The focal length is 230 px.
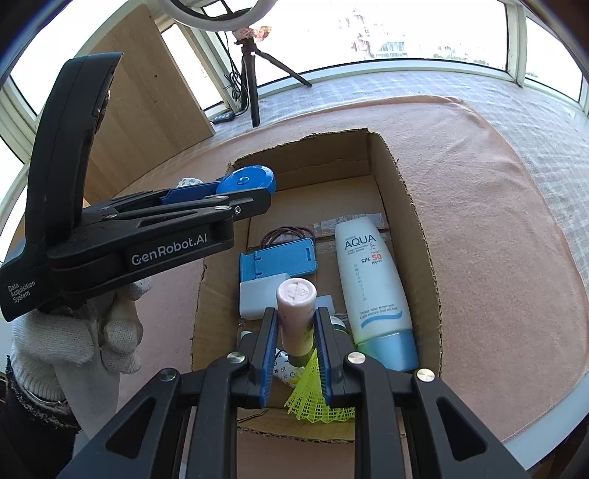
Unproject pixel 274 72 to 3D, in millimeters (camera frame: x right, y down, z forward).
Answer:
(-56, -474, 445)

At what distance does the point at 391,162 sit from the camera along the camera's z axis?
0.179 m

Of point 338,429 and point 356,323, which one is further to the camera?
point 356,323

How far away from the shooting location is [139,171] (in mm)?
493

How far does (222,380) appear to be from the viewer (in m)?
0.067

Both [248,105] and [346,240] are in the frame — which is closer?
[346,240]

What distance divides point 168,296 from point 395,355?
0.277 metres

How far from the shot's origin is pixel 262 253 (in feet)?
0.773

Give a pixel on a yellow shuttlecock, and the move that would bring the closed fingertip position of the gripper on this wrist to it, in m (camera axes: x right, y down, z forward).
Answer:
[313,398], offset (0.012, 0.066, 0.011)

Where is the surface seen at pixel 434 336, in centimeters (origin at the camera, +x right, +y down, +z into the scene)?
(8.6, 5.0, 11.5)

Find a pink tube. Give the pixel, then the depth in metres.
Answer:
(296, 313), 0.110 metres

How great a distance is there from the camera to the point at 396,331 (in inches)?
5.60

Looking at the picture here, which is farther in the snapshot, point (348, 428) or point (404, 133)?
point (404, 133)

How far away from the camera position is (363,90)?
1.216 ft

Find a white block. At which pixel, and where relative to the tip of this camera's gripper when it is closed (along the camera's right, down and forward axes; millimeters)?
[258, 299], offset (-34, 2, 68)

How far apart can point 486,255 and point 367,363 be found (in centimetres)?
19.8

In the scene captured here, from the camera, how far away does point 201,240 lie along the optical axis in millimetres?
91

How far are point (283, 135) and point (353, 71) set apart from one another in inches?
11.83

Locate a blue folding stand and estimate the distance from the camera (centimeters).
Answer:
(278,260), 22.6 centimeters

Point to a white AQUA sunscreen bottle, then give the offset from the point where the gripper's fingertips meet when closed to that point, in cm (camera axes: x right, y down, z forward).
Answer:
(376,287), offset (6.0, -1.2, 3.4)

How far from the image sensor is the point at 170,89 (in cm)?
33.7

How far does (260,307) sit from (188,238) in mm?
119
